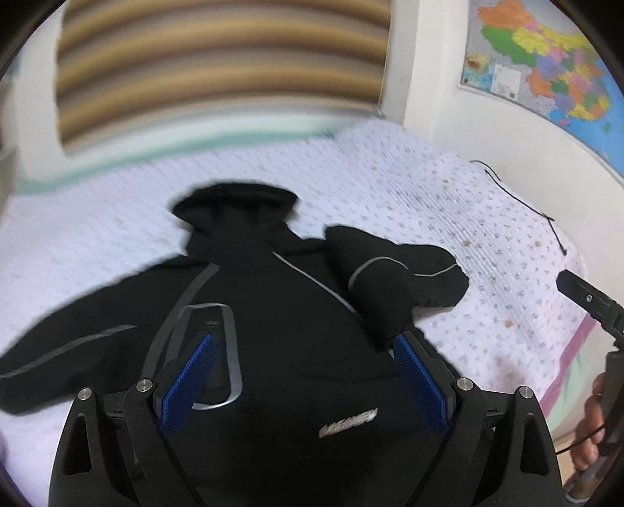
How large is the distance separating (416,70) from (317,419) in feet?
3.698

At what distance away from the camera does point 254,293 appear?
15.28 inches

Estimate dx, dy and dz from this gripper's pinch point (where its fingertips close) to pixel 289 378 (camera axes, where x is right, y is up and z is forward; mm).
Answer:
(-25, -114, 150)

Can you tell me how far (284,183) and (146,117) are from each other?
2.075ft

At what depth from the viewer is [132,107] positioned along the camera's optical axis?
573 millimetres

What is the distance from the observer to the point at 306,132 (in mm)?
942

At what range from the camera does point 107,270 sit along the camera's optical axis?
395 mm

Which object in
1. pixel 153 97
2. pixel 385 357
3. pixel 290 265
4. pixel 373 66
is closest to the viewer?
pixel 385 357

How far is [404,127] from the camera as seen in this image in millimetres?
805

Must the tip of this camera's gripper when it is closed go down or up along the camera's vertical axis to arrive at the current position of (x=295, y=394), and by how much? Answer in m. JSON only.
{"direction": "down", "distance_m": 0.128}

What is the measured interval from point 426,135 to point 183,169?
101.2 centimetres

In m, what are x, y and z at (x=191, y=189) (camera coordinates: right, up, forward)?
(-0.355, 0.216, 0.638)

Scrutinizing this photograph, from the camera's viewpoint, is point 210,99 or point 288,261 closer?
point 288,261

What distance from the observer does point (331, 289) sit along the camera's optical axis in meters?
0.406

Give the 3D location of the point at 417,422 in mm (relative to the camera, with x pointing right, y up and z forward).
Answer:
(134, -201, 229)

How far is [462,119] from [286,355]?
3.460 feet

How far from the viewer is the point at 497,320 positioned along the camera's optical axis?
38.0 centimetres

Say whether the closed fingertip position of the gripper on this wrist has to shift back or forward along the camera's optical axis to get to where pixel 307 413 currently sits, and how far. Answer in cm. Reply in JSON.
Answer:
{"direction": "forward", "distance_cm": 11.4}

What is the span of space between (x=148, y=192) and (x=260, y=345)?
0.615m

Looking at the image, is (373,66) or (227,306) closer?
(227,306)

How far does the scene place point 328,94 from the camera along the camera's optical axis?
844 millimetres

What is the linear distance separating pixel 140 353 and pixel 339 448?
0.961 ft

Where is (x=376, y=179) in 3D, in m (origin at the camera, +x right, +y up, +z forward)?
(0.214, 0.262, 0.726)

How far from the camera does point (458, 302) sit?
0.406 meters

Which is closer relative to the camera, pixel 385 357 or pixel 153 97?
pixel 385 357

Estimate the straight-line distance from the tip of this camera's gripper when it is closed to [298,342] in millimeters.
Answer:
213

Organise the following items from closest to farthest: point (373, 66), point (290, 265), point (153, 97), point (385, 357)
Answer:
1. point (385, 357)
2. point (290, 265)
3. point (153, 97)
4. point (373, 66)
